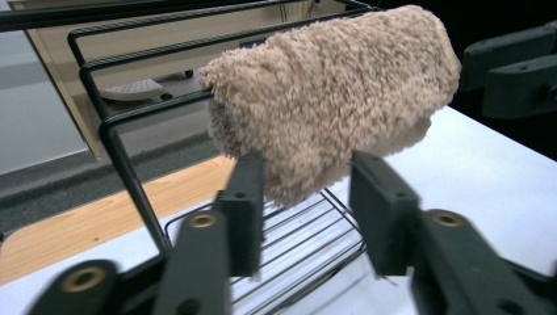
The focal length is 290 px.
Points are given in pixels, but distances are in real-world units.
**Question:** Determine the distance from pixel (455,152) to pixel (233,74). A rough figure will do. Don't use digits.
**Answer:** fifty-two centimetres

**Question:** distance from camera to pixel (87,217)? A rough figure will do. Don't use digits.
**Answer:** forty centimetres

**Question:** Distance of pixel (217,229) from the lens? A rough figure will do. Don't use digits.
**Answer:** seven centimetres

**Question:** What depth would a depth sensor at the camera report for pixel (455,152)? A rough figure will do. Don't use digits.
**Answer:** fifty-one centimetres

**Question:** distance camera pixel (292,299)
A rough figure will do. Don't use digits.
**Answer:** thirty-one centimetres

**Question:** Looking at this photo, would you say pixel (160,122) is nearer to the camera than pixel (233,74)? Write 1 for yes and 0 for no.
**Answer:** 0

